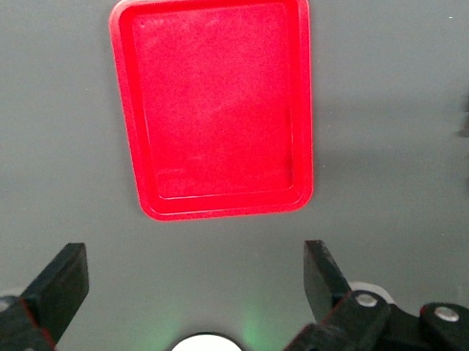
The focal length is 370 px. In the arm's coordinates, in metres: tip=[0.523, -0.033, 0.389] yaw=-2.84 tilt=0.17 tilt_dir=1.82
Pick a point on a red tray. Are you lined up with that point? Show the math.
Red tray: at (212, 103)
Going straight down, the gripper lands at: (215, 98)
Offset right in the picture: about -0.004 m
Offset up in the picture: about -0.008 m
Picture right, in the arm's axes = (cos(yaw), sin(yaw)) = (cos(-2.84), sin(-2.84)) = (-0.955, -0.297)
Picture up, in the arm's axes = (-sin(yaw), cos(yaw)) = (0.297, -0.955)
Move = offset right * picture right + offset up * picture up = -0.004 * (-0.955, -0.297) + (-0.008) * (0.297, -0.955) = (0.001, 0.009) m
Target = tip + move = (0.523, -0.033) + (0.001, 0.009) = (0.524, -0.024) m
Distance to move = sqrt(0.001^2 + 0.009^2) = 0.009 m
Lined up (within 0.02 m)? 0.009 < 0.02, so yes
